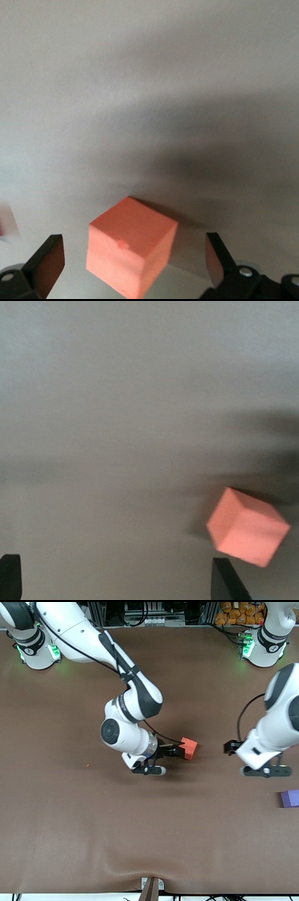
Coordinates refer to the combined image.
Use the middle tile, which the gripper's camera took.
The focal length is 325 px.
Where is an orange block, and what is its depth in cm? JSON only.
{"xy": [248, 527], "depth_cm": 35.9}
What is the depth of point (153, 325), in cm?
35.8
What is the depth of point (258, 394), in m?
0.378
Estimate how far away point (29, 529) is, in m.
0.427
